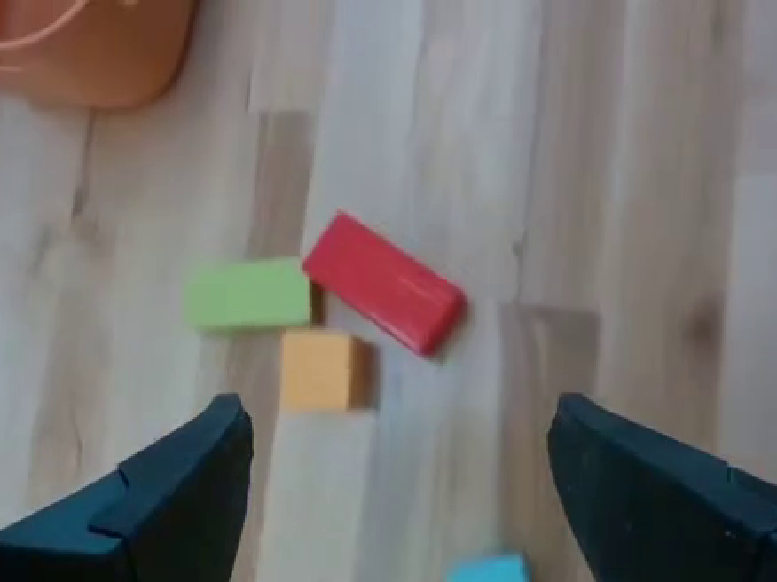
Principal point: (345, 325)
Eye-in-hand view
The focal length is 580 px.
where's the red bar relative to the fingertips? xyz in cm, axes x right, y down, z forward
(0.6, -3.4, 11.7)
